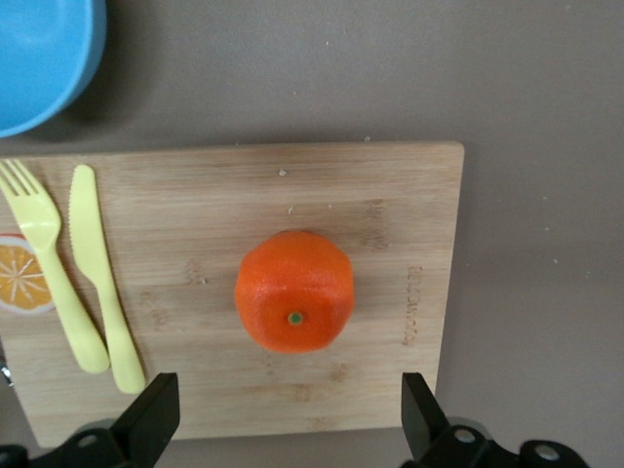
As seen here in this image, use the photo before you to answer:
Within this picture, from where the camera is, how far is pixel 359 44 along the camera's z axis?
22.3 centimetres

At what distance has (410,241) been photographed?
0.257m

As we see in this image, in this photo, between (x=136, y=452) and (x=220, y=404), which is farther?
(x=220, y=404)

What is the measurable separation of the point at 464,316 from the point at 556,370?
0.356ft

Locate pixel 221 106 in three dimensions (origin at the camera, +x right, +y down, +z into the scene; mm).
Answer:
(-57, -81, 231)

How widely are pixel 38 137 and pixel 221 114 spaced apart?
113mm

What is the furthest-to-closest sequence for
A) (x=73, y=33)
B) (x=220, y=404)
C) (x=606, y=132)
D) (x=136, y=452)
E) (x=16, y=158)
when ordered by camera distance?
(x=220, y=404) > (x=606, y=132) > (x=16, y=158) > (x=73, y=33) > (x=136, y=452)

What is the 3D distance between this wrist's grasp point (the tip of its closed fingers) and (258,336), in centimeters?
6.1

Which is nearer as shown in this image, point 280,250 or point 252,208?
point 280,250

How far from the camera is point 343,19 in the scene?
0.714ft

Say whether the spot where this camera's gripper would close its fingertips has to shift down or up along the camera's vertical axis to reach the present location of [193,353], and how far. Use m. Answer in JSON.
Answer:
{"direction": "down", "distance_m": 0.024}

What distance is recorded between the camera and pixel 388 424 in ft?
1.049

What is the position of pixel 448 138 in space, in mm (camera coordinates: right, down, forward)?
(88, -65, 247)

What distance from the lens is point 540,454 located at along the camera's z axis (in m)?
0.094

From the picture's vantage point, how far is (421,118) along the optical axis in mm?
241

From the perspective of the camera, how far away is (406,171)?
23.9cm

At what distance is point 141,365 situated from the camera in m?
0.283

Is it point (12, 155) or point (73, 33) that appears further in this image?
point (12, 155)

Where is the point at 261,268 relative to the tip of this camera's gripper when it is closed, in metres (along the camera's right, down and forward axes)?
(-0.019, -0.045, 0.046)

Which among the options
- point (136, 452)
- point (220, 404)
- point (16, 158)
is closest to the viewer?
point (136, 452)

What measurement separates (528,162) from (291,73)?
170 millimetres

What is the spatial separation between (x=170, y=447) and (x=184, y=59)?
31.2 centimetres

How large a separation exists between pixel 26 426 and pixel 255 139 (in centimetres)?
30.6

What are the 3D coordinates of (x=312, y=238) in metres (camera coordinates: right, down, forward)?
(-0.002, 0.000, 0.230)

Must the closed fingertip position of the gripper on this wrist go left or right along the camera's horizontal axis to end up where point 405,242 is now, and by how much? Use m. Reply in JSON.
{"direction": "right", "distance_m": 0.072}

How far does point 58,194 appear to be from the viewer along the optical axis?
0.756 ft

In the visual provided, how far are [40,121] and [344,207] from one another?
168mm
